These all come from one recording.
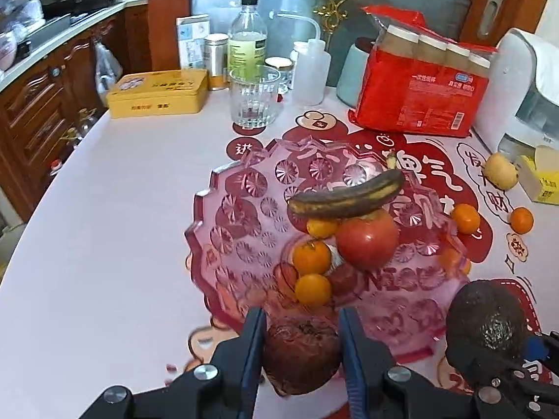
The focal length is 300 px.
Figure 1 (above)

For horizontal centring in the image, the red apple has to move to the left.
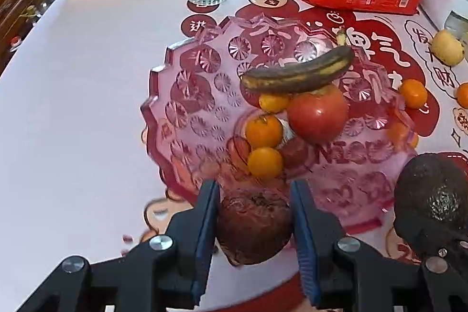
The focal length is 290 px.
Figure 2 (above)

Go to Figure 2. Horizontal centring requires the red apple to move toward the left.
